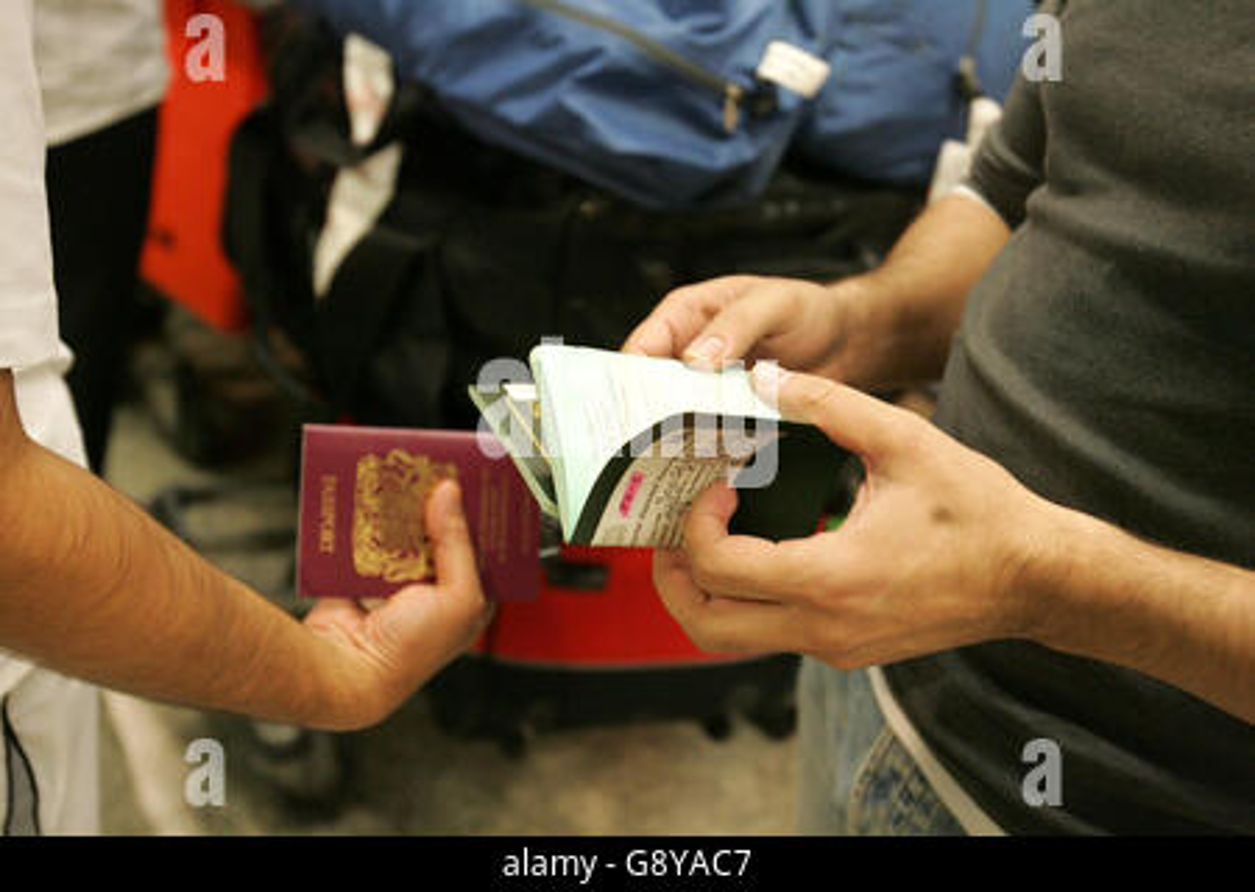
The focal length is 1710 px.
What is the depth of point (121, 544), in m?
0.749
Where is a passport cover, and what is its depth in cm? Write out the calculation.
Position in the image: (394, 505)
Edges: (302, 500), (539, 528)
Size in pixels = √((539 - 302)² + (528 - 500)²) = 239 px
Actual size ≈ 12.5 cm
Depth = focal length · actual size / size in pixels = 1710 · 12.5 / 239 = 89.4 cm
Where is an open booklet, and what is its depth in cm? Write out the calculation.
Position in the image: (651, 447)
Edges: (483, 416), (835, 478)
Size in pixels = √((835 - 483)² + (478 - 416)²) = 357 px
Actual size ≈ 15.9 cm
Depth = focal length · actual size / size in pixels = 1710 · 15.9 / 357 = 76.2 cm
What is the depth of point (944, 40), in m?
1.220
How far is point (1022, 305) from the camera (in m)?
0.837
